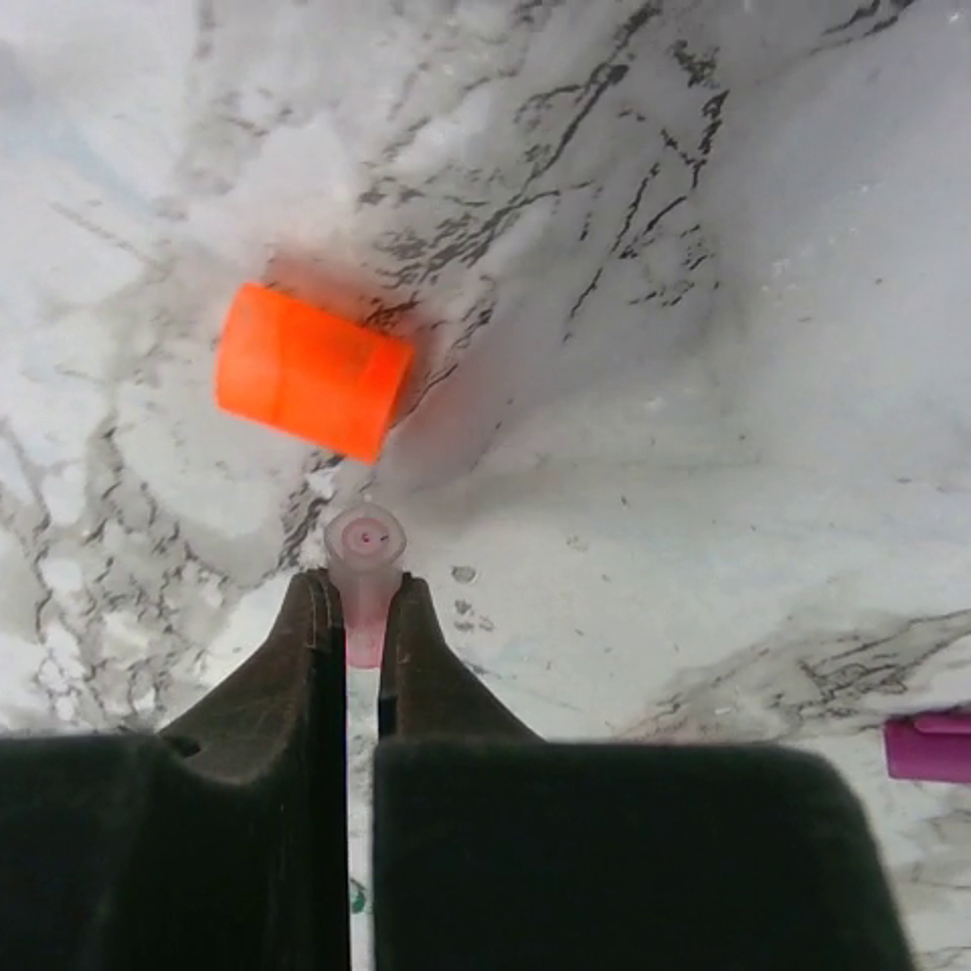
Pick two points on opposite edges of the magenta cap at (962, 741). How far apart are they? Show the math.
Actual size ≈ 1.5 cm
Edge pixels: (962, 784), (963, 713)
Apparent size = sqrt((963 - 962)^2 + (784 - 713)^2) = 71 px
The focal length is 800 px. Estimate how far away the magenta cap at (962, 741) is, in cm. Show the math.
Distance = focal length * actual size / apparent size = 800 * 1.5 / 71 = 16.9 cm
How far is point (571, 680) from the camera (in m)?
0.193
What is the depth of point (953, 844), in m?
0.192
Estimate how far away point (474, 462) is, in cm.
15.3
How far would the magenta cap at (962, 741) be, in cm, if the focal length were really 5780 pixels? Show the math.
Distance = focal length * actual size / apparent size = 5780 * 1.5 / 71 = 122.1 cm
